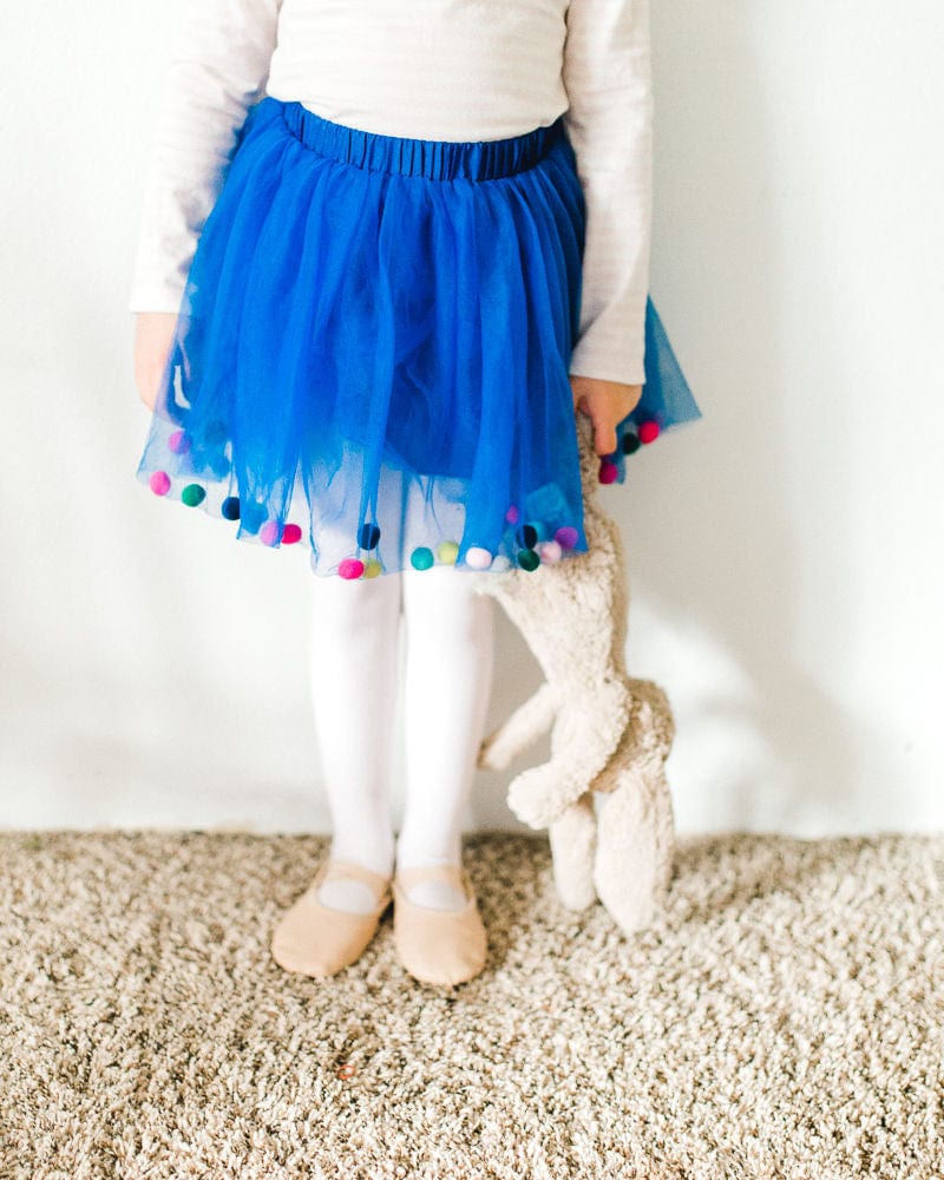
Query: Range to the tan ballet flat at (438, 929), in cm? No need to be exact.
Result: Somewhere near 120 cm.
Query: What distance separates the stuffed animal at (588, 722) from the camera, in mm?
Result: The camera is 1158 mm from the stuffed animal at (588, 722).
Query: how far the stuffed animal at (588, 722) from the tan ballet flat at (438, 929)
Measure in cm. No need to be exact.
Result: About 18 cm, straight-line.
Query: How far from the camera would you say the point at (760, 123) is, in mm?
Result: That's 1127 mm.
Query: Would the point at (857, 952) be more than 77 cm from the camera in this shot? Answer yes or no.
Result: yes
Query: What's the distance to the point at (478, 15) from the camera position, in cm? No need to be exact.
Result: It's roughly 101 cm from the lens.
